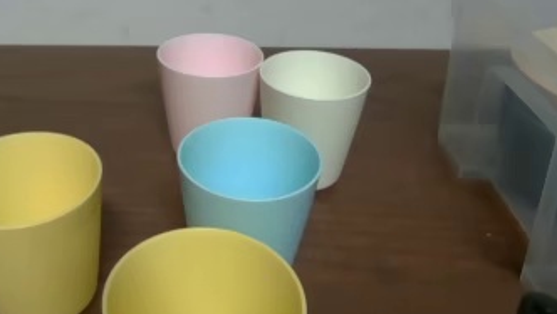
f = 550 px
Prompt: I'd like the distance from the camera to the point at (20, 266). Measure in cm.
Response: 24 centimeters.

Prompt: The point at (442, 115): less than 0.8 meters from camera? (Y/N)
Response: Y.

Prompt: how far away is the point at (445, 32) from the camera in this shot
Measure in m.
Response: 0.62 meters.

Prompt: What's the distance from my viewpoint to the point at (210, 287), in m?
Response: 0.25 meters.

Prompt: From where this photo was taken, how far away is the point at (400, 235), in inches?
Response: 15 inches.

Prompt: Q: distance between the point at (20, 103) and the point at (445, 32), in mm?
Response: 452 millimeters.

